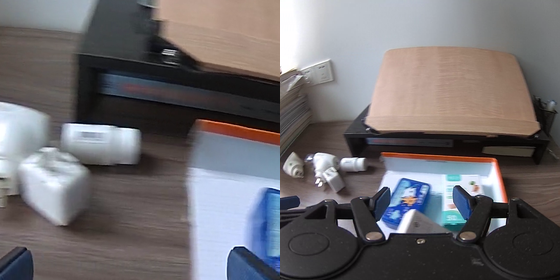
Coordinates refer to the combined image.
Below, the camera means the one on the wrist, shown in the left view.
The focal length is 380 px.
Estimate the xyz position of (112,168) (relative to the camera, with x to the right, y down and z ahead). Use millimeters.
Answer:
(-22, 23, 308)

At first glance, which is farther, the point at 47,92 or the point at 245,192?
the point at 47,92

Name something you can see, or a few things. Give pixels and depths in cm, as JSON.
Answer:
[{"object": "white plugs", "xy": [30, 165], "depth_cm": 24.4}]

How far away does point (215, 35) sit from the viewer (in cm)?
29.3

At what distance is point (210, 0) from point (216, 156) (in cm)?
13.6

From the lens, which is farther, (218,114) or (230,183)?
(218,114)

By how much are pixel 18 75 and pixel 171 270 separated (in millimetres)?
264

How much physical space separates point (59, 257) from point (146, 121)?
0.550 ft

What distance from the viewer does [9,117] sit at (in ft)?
0.86

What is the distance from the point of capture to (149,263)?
24.6 cm

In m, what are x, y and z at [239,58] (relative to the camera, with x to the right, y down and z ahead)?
(0.077, -0.064, 0.289)

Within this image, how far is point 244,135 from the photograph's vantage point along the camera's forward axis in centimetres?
29.9

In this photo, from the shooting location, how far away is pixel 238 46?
0.958 feet

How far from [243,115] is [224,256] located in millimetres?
183

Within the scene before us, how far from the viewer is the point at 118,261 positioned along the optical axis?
243mm

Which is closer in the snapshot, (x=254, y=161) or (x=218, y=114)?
(x=254, y=161)

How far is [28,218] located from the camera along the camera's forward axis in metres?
0.26

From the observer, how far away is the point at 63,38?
1.549 ft
